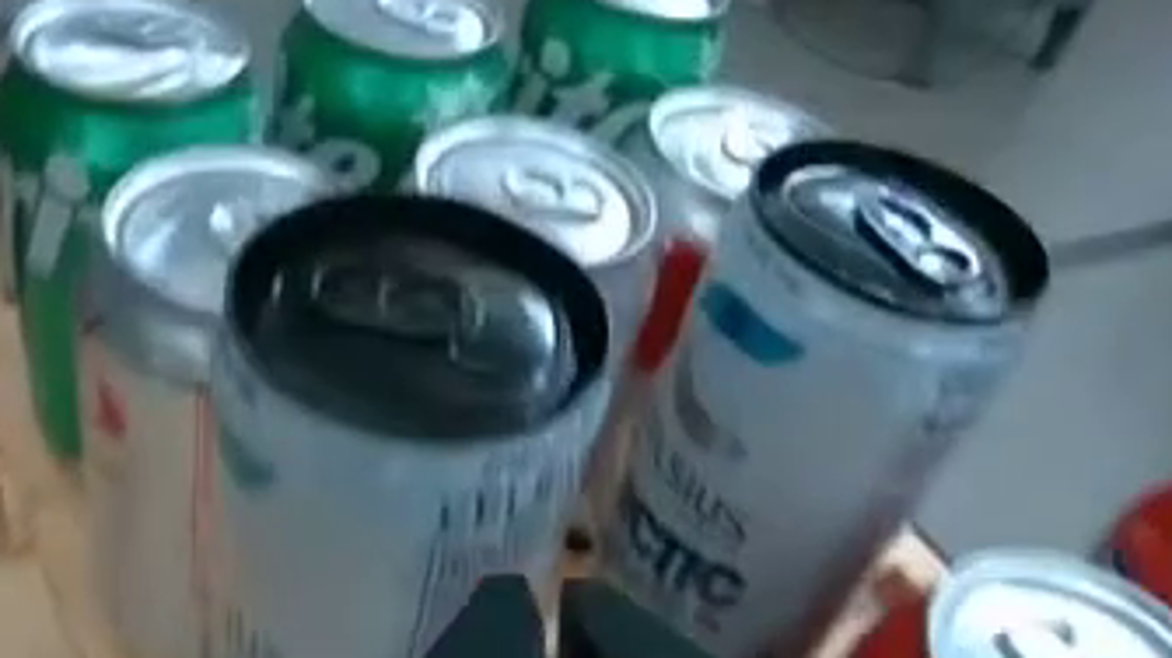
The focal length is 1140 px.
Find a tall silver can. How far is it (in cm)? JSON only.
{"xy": [837, 365], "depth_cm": 18.8}
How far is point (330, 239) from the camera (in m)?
0.167
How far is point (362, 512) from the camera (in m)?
0.148
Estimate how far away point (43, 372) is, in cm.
30.8
